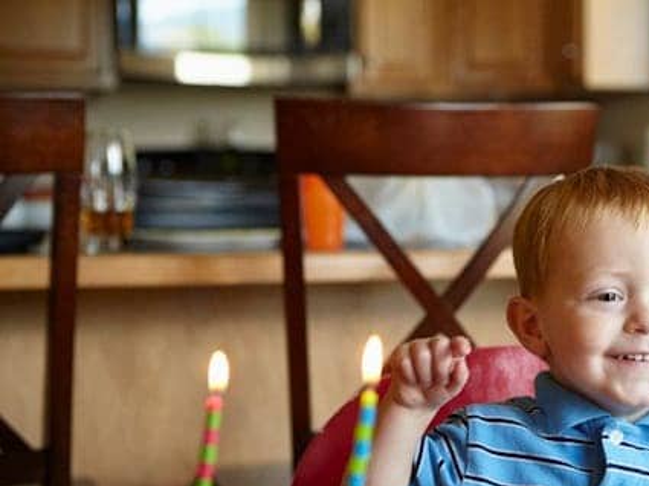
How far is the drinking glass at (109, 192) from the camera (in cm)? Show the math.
Edges: (109, 131), (109, 252)
True size ~ 12.7 cm
Size in the image = 252 - 131 = 121 px
Focal length ~ 2500 px
Distance from the camera = focal length * true size / size in the image = 2500 * 12.7 / 121 = 262.4 cm
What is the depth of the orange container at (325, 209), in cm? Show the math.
Edges: (320, 176), (324, 252)
True size ~ 8.2 cm
Size in the image = sqrt((324 - 320)**2 + (252 - 176)**2) = 76 px
Distance from the camera = focal length * true size / size in the image = 2500 * 8.2 / 76 = 269.7 cm
